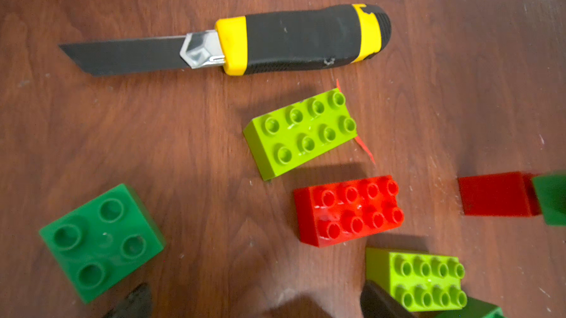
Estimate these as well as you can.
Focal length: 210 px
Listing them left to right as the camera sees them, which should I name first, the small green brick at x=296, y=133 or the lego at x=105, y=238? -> the lego
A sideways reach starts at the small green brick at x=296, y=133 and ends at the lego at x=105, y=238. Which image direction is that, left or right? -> left
